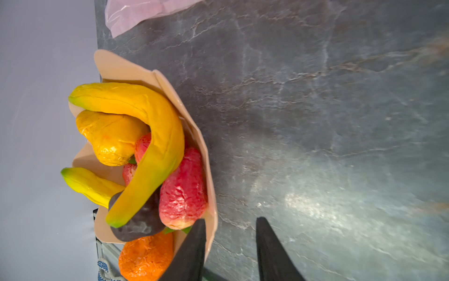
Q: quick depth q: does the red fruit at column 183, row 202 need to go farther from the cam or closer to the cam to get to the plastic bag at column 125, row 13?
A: farther
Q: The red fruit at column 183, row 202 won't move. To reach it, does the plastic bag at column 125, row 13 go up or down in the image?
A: down
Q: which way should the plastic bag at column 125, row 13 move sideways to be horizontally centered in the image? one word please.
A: right
